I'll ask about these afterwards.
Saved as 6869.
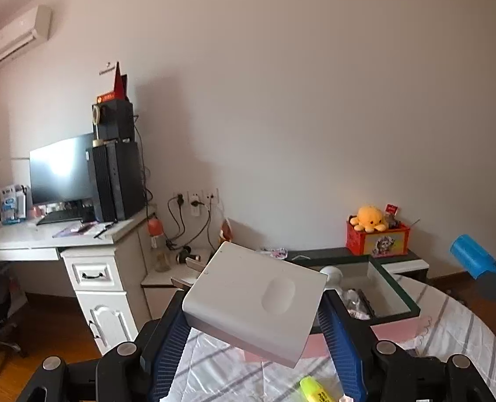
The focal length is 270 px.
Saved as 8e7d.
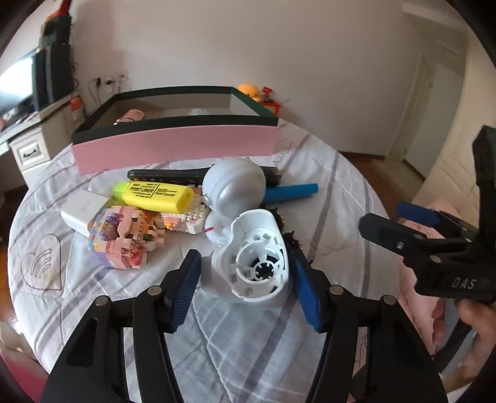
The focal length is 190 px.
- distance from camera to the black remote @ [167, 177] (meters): 0.16
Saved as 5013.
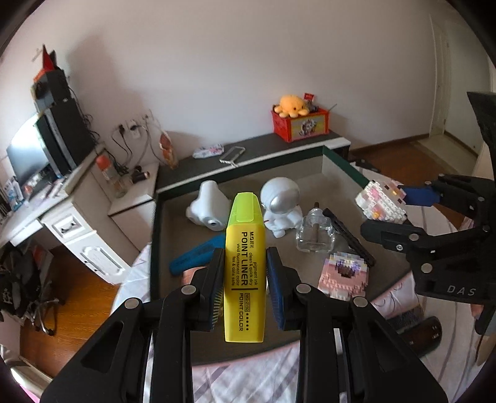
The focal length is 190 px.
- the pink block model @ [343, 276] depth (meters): 0.16
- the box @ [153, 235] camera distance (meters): 0.21
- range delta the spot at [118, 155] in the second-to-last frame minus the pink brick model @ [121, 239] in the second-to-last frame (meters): 0.08
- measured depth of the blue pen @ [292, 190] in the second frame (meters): 0.18
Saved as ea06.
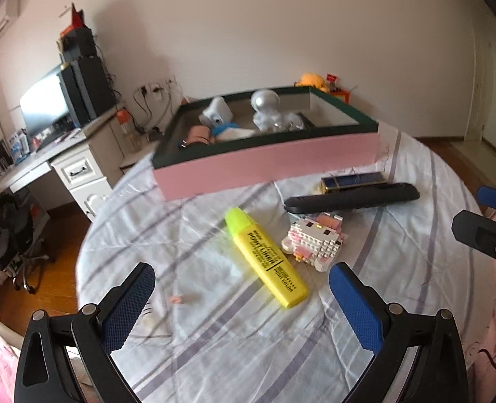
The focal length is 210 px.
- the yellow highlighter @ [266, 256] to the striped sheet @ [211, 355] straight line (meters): 0.08
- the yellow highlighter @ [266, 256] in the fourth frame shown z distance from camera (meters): 0.15
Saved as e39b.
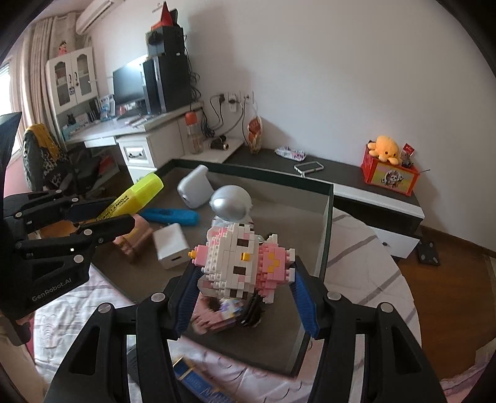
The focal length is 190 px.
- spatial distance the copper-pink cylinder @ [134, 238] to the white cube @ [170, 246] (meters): 0.05
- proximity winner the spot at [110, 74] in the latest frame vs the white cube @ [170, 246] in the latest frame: white cube @ [170, 246] in the latest frame
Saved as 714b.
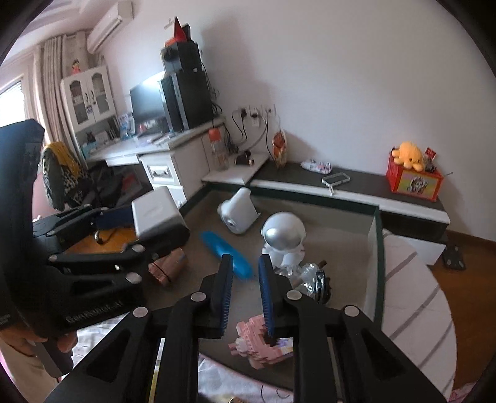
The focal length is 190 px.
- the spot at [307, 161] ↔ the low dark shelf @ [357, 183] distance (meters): 0.36
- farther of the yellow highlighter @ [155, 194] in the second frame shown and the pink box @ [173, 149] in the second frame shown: pink box
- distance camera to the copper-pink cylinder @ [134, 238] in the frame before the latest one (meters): 0.21
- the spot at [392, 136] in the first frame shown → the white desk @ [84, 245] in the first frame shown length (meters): 1.66
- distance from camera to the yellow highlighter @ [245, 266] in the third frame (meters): 0.10
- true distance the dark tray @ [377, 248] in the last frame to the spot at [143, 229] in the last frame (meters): 0.23
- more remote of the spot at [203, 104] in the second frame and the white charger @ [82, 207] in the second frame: spot at [203, 104] in the second frame
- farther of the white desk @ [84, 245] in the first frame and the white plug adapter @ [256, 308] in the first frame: white desk
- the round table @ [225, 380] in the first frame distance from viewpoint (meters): 0.30
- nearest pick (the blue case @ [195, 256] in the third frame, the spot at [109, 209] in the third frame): blue case @ [195, 256] in the third frame
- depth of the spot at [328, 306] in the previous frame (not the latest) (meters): 0.07
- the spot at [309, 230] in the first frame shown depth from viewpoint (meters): 1.48
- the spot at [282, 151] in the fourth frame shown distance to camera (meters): 0.22
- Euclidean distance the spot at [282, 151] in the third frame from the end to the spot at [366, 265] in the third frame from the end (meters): 0.14
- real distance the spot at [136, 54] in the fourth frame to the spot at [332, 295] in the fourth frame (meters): 1.41
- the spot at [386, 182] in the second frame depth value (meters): 1.91
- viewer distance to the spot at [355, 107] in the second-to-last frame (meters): 0.81
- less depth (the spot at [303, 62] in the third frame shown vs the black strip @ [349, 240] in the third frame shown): black strip @ [349, 240] in the third frame shown
